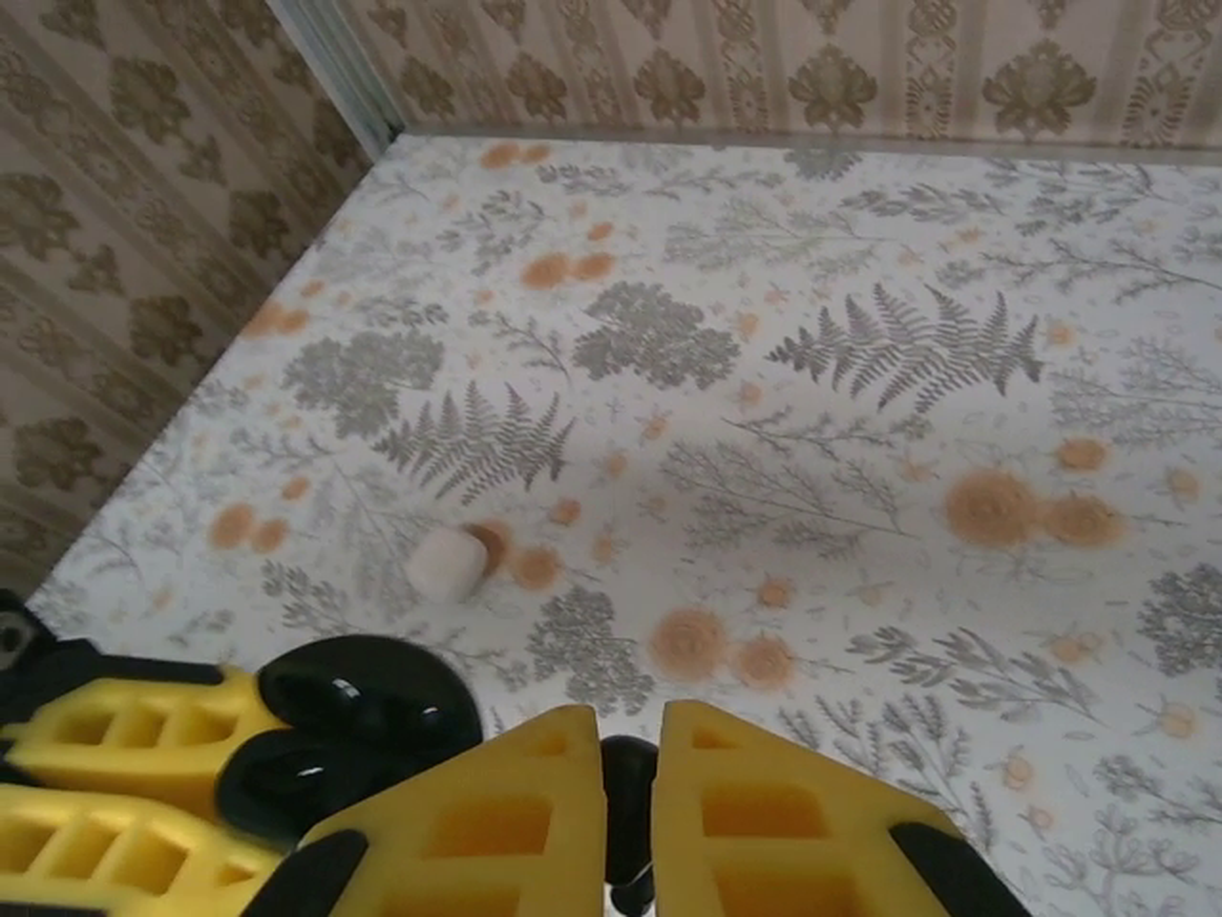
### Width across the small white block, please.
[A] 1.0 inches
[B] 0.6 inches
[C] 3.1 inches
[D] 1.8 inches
[D] 1.8 inches

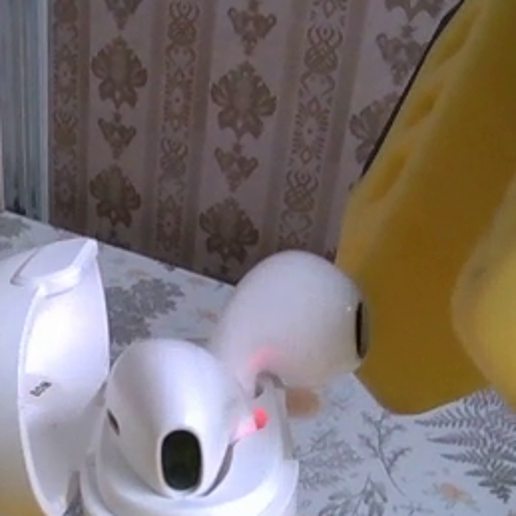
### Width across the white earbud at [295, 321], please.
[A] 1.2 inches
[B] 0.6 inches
[B] 0.6 inches

